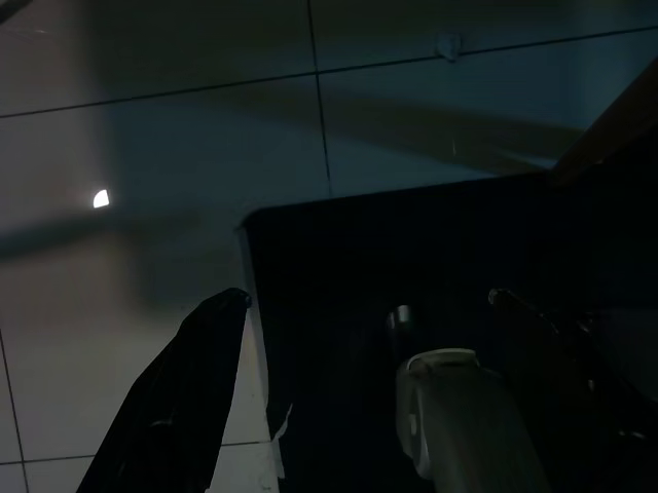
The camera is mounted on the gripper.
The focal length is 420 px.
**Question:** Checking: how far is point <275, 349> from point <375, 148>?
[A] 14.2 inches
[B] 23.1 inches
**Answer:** [A] 14.2 inches

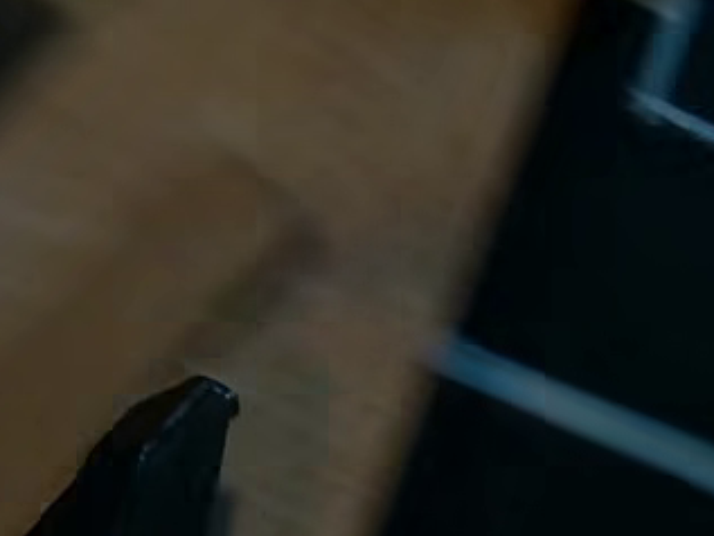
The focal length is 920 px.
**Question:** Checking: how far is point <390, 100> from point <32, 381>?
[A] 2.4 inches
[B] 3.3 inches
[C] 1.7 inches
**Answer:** [B] 3.3 inches

